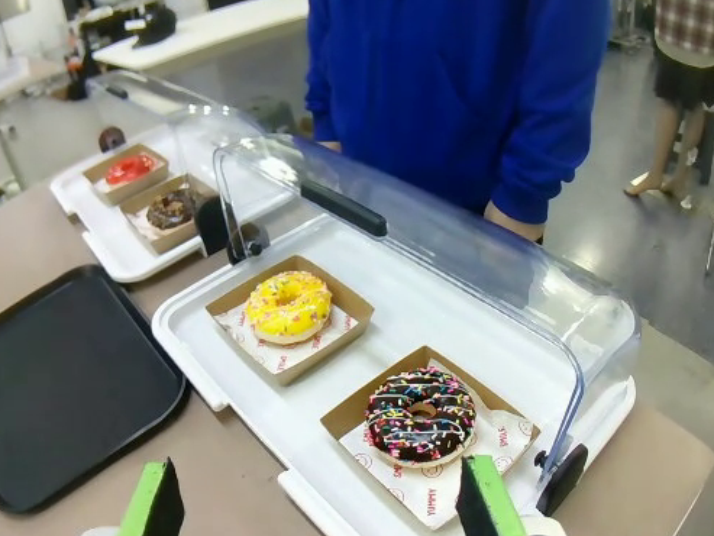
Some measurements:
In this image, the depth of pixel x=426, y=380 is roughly 44.6 centimetres.
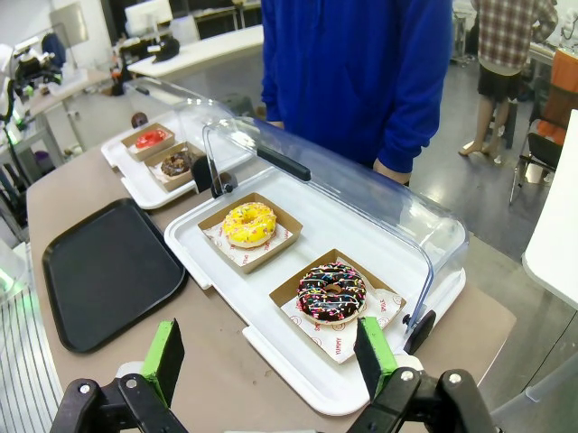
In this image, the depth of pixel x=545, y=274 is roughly 43.7 centimetres.
